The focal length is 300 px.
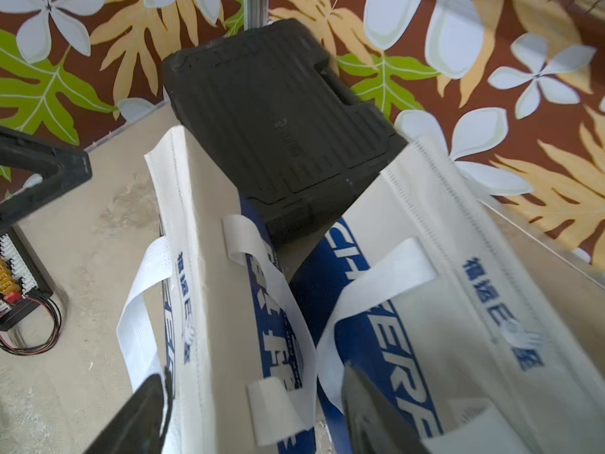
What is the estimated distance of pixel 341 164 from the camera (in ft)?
1.359

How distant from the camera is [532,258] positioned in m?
0.490

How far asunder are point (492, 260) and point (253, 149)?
0.311m

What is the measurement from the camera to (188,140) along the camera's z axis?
161mm

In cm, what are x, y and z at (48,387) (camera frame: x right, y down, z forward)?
(-30.2, 17.8, 30.9)

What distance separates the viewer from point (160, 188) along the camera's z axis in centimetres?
16.2

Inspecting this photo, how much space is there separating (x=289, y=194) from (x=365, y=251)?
0.558 ft

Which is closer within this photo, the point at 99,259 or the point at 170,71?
the point at 99,259

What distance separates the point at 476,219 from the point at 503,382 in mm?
74

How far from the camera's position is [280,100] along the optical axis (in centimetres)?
45.4

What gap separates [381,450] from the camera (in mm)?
72

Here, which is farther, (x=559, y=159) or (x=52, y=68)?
(x=559, y=159)

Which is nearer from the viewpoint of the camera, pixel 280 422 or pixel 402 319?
pixel 280 422

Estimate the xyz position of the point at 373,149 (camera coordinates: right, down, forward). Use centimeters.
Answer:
(9.4, -10.2, 43.3)

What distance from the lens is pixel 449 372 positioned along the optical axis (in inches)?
7.41

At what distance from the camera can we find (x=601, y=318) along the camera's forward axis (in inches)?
18.32

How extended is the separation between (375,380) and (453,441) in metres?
0.080

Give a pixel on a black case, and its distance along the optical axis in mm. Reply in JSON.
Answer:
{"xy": [272, 108], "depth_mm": 444}
